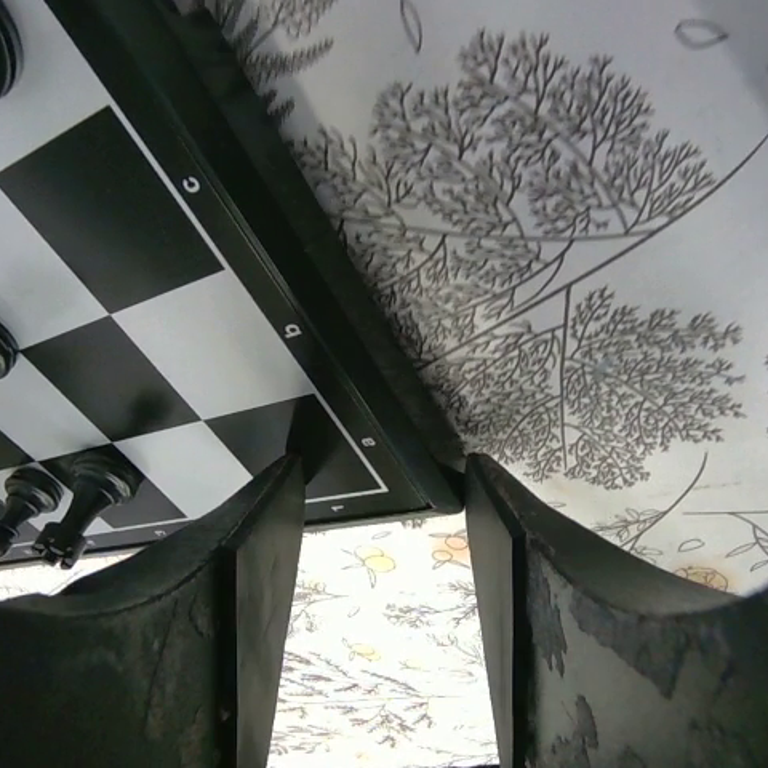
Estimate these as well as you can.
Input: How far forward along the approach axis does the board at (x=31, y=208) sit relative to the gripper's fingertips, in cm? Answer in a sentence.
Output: In the gripper's forward direction, the gap from the tips to the board at (x=31, y=208) measures 1.6 centimeters.
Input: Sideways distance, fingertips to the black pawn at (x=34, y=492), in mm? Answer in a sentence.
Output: Centering the tool tip on the black pawn at (x=34, y=492) calls for a sideways translation of 97 millimeters left.
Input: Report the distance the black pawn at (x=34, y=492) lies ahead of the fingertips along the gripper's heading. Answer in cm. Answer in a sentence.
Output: Along the tool axis, the black pawn at (x=34, y=492) sits beyond the tool tip by 1.0 centimeters.
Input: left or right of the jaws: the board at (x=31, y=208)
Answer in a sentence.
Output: Relative to the gripper, the board at (x=31, y=208) is on the left.
